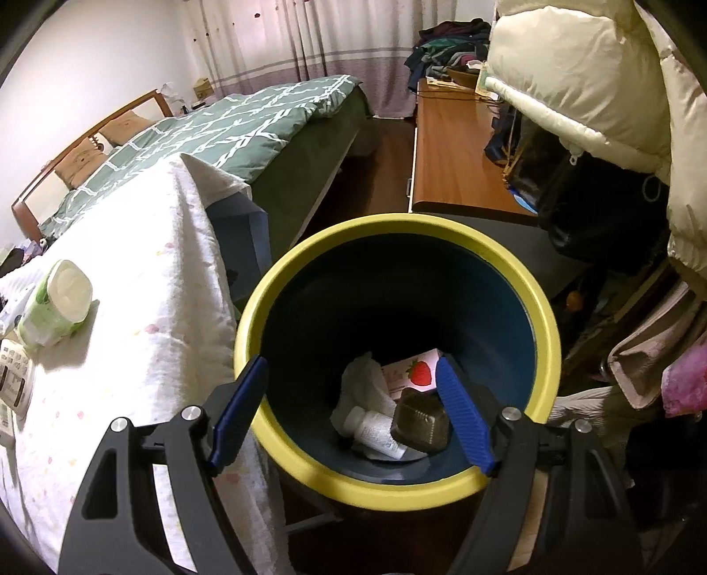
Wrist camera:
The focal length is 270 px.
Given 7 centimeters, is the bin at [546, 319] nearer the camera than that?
nope
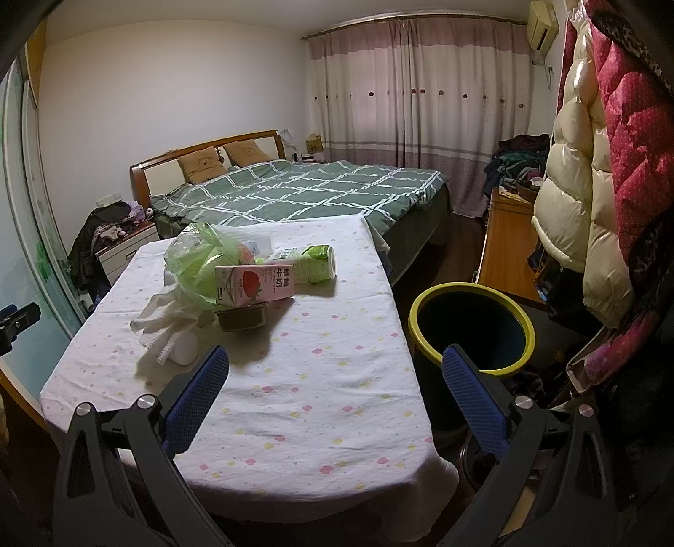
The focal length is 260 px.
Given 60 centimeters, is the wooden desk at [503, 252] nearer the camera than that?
nope
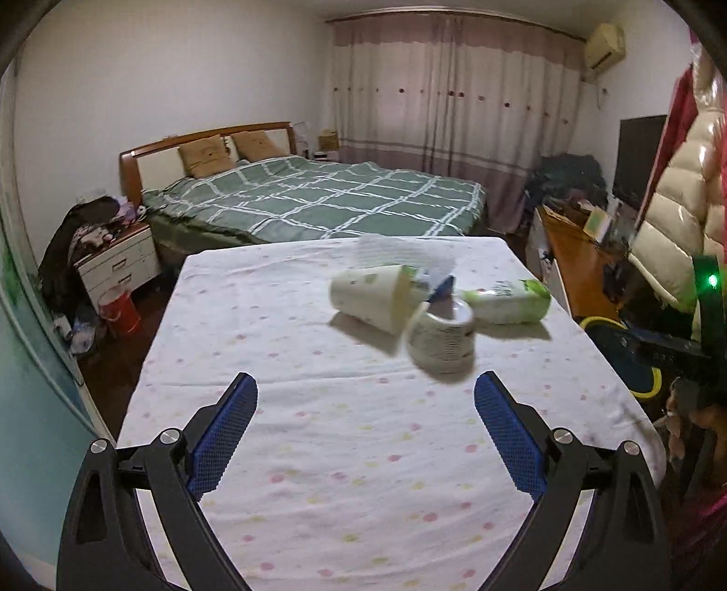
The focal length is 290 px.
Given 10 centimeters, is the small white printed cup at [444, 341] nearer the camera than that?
nope
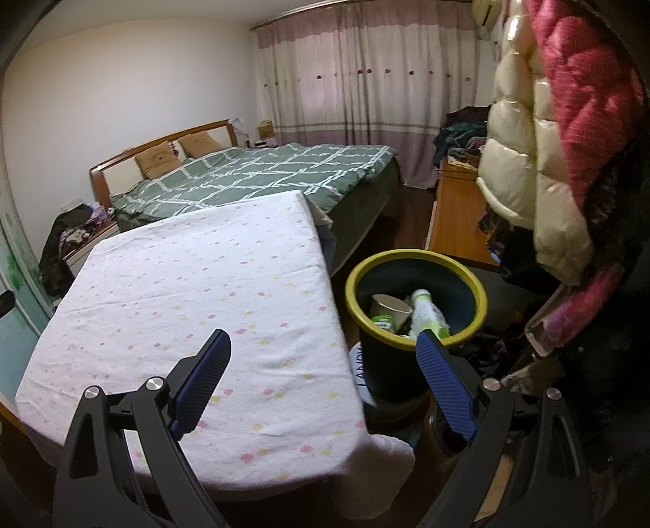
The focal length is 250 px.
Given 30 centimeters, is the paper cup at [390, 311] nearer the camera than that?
nope
